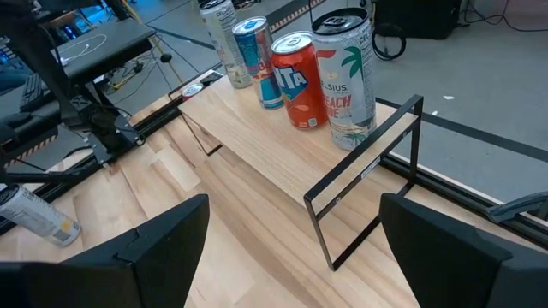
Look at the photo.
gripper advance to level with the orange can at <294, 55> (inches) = 10
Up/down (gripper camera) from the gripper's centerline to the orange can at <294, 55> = up
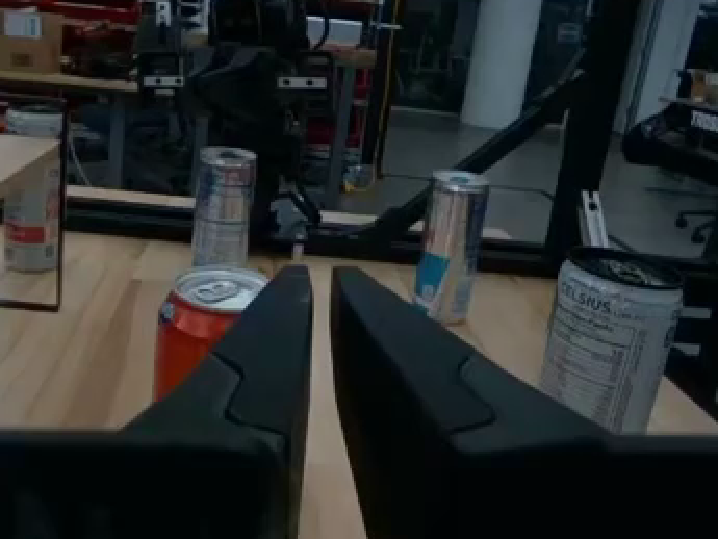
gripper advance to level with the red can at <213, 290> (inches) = 8
